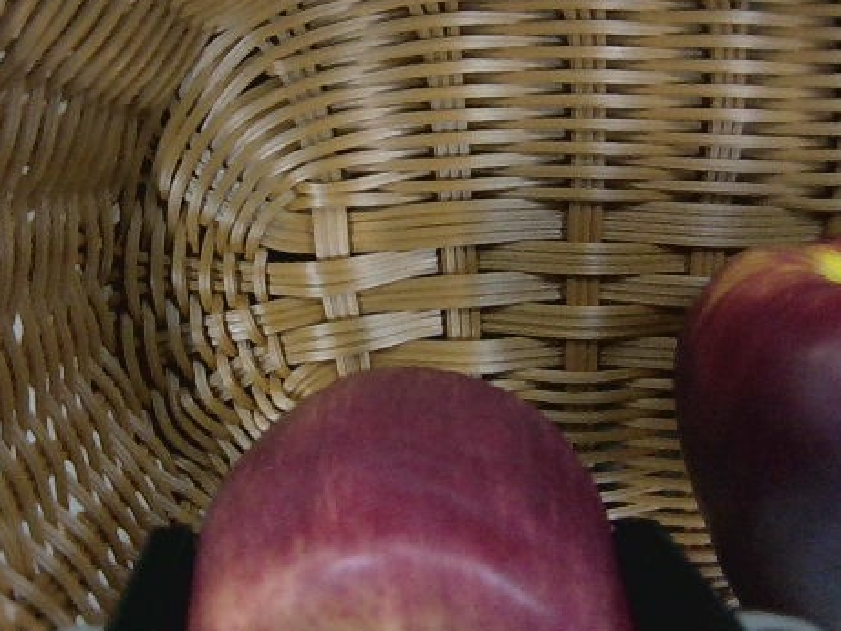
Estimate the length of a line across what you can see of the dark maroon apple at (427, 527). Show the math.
Real span ≈ 6.2 cm
Edge pixels: (203, 527), (610, 527)
Span in the image = 610 − 203 = 407 px
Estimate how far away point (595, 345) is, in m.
0.217
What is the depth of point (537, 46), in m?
0.201
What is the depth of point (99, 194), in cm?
20.0
